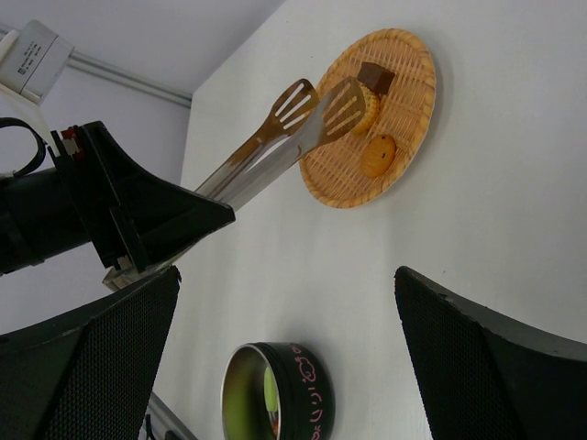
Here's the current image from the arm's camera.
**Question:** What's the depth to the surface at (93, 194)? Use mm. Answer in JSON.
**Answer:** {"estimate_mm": 225}

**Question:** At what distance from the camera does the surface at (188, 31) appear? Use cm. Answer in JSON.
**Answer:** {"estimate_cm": 69.5}

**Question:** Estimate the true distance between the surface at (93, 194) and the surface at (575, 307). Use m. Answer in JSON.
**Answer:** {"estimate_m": 0.299}

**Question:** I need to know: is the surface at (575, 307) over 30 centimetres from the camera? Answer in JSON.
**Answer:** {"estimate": false}

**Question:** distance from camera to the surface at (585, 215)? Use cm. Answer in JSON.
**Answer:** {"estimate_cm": 21.0}

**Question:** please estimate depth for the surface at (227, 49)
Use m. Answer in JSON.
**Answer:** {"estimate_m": 0.737}

